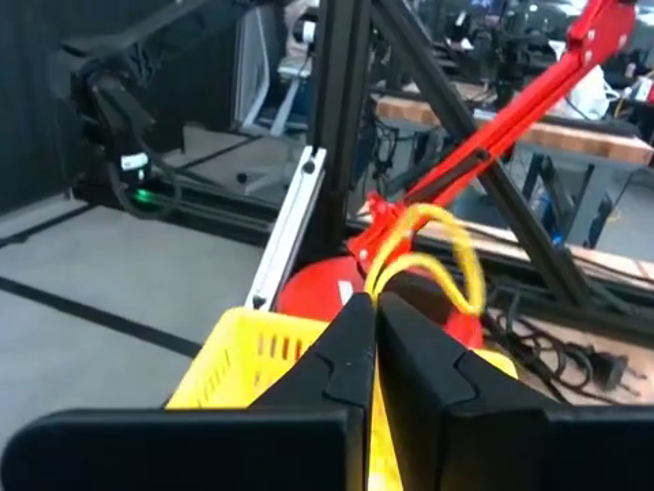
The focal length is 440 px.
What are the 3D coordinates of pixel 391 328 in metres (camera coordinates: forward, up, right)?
(0.086, -0.016, 0.013)

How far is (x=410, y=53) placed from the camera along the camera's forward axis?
12.68 inches

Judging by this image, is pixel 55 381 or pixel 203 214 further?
pixel 55 381

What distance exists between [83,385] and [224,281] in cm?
71.1

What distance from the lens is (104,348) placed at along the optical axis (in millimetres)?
1497

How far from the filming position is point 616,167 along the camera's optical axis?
45.56 inches

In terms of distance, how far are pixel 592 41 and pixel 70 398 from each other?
148.8cm

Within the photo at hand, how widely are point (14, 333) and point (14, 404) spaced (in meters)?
0.351

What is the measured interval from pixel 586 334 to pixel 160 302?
1661mm

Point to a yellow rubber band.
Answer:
(432,266)

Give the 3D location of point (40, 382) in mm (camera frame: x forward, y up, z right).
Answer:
(1343, -410, -857)

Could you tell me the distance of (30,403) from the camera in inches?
50.18

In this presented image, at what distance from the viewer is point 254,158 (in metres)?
3.223

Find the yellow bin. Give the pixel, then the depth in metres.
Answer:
(248,362), 0.247 metres

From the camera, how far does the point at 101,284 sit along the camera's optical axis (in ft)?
6.033

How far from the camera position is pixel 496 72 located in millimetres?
1252

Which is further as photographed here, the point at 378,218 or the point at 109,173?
the point at 109,173

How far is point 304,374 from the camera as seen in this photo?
0.218 feet

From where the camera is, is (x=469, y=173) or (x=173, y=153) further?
(x=173, y=153)
